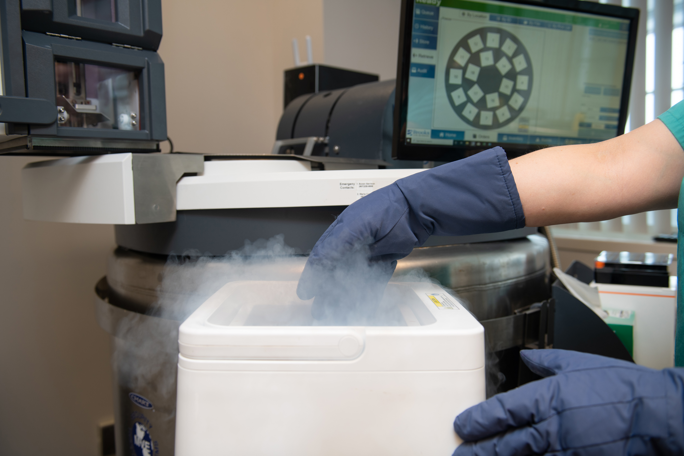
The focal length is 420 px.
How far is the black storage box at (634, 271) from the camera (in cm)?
86.3
